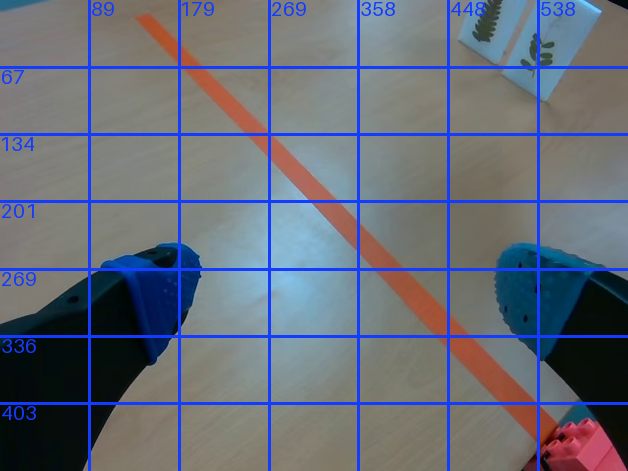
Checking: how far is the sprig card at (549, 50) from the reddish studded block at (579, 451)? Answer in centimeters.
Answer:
The 3D distance between the sprig card at (549, 50) and the reddish studded block at (579, 451) comes to 36.2 cm.
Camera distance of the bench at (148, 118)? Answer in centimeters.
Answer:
Along the camera's viewing axis, the bench at (148, 118) is 36.1 cm out.
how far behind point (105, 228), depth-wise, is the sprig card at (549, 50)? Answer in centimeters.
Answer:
Behind point (105, 228), at a greater camera distance, sits the sprig card at (549, 50), by 8.5 cm.
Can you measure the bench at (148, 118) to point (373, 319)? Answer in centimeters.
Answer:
The real-world distance between the bench at (148, 118) and point (373, 319) is approximately 27.7 cm.
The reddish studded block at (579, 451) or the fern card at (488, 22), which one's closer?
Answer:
Of the fern card at (488, 22) and the reddish studded block at (579, 451), the lower depth value goes to the reddish studded block.
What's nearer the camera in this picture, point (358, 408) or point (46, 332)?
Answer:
Of point (358, 408) and point (46, 332), the one in front from the camera's view is point (46, 332).
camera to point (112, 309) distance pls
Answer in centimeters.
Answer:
The distance from the camera to point (112, 309) is 7.8 cm.
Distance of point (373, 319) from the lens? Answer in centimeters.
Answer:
Point (373, 319) has a depth from the camera of 27.0 cm.
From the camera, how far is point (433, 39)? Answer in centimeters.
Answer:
The photo places point (433, 39) at a depth of 45.7 cm.
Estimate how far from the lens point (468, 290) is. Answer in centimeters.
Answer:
In this image, the depth of point (468, 290) is roughly 28.6 cm.
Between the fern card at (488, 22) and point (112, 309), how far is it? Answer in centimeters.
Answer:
distance from point (112, 309) to the fern card at (488, 22) is roughly 49.0 cm
